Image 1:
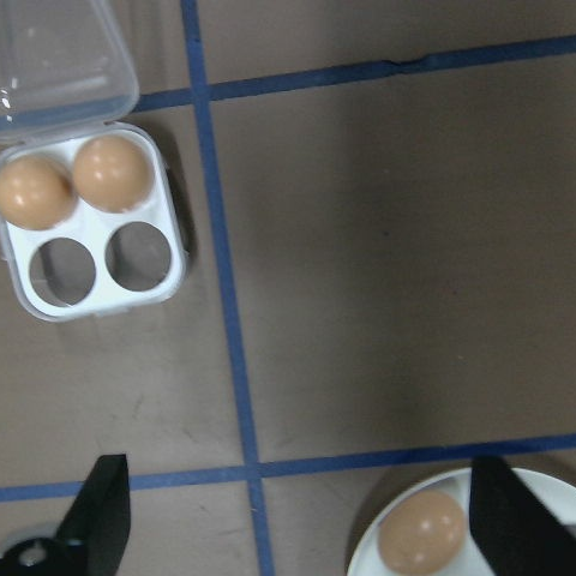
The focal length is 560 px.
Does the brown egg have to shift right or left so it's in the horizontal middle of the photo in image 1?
right
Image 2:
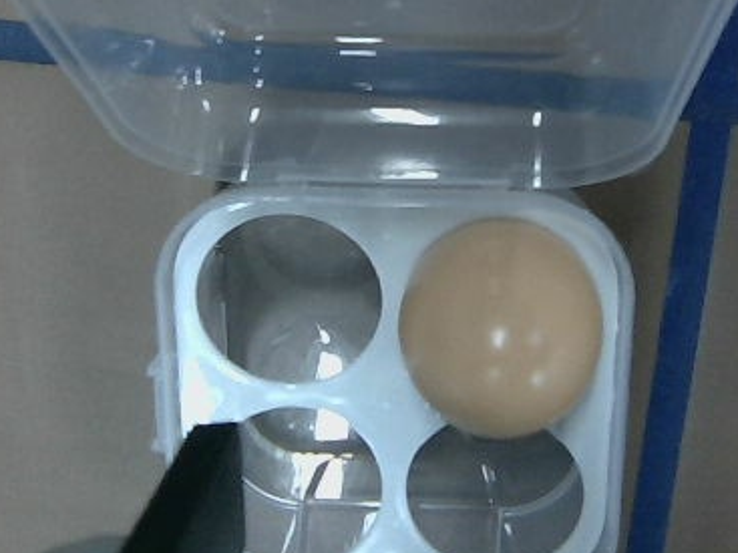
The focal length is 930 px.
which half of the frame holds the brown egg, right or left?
right
